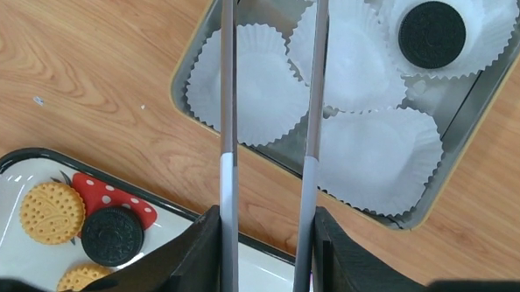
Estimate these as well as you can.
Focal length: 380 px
the golden cookie at pixel (52, 209) width, estimated	5 cm.
the golden cookie at pixel (52, 209) distance from lens	28 cm.
